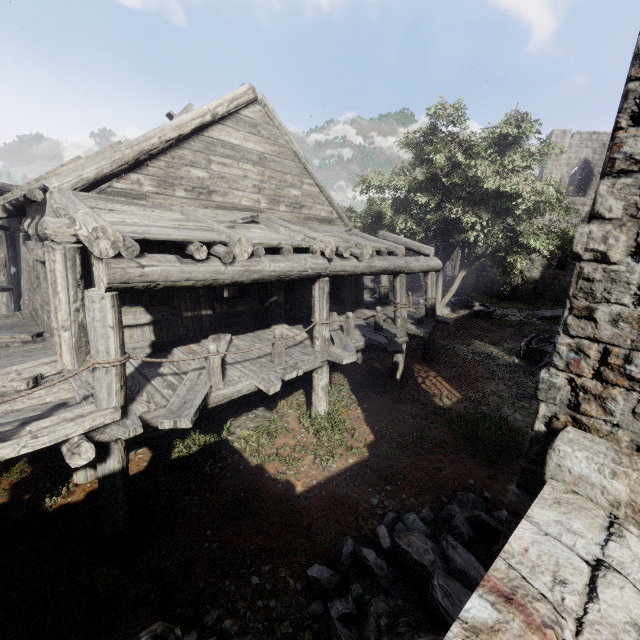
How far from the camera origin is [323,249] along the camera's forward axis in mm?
7352

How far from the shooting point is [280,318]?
920cm

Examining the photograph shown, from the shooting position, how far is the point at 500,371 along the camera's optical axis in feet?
40.9

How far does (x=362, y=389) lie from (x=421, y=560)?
649 centimetres

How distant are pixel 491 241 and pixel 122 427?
57.0 ft

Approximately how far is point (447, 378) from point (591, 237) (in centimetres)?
969

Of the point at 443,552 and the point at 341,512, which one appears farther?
the point at 341,512

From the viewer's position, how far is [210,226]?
6.35 metres

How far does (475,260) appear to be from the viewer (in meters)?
18.4

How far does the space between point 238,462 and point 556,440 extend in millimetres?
6094

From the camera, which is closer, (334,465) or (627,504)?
(627,504)

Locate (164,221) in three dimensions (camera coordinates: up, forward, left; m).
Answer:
(1.82, 5.93, 2.88)

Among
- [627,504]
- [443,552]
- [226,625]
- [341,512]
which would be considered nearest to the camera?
[627,504]

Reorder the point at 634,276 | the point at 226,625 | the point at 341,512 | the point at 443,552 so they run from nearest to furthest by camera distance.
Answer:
1. the point at 634,276
2. the point at 226,625
3. the point at 443,552
4. the point at 341,512

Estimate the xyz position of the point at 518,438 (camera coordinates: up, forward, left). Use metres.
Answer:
(-2.80, 7.57, -4.70)

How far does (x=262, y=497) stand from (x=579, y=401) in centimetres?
538

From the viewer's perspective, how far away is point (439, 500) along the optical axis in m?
6.08

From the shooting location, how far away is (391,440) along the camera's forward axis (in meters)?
7.94

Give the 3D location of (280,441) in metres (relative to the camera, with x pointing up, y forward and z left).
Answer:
(-2.95, 7.77, 0.96)

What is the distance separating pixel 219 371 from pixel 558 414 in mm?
4940

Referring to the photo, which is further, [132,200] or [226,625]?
[132,200]

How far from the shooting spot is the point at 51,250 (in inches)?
217

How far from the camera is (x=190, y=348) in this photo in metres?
7.38
